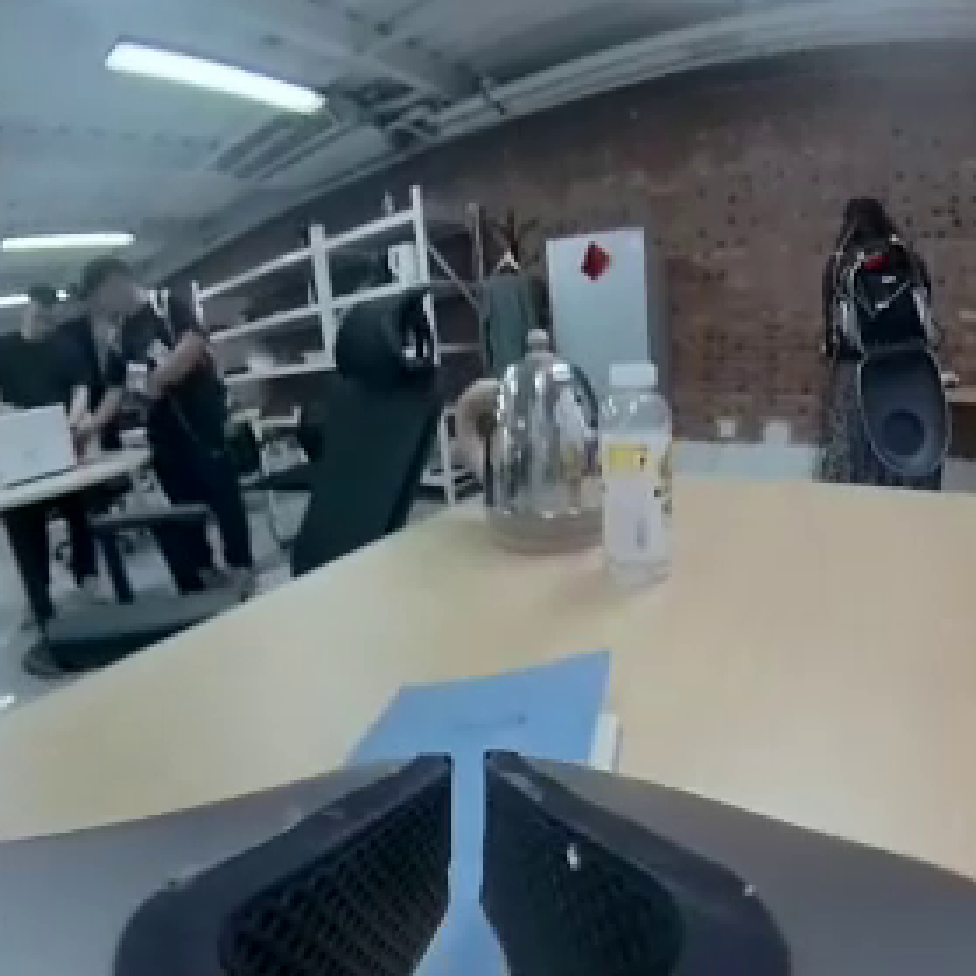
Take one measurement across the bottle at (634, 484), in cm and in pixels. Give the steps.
True size ≈ 19.7 cm
Opposite edges: (634, 362), (634, 582)
Size in pixels = 582 - 362 = 220 px
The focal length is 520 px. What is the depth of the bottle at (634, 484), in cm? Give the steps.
Distance from the camera = focal length × true size / size in pixels = 520 × 19.7 / 220 = 46.6 cm
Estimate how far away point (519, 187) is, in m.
3.018
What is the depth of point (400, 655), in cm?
40.4
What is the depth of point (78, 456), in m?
1.851
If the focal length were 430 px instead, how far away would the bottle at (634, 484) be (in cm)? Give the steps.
Distance from the camera = focal length × true size / size in pixels = 430 × 19.7 / 220 = 38.5 cm
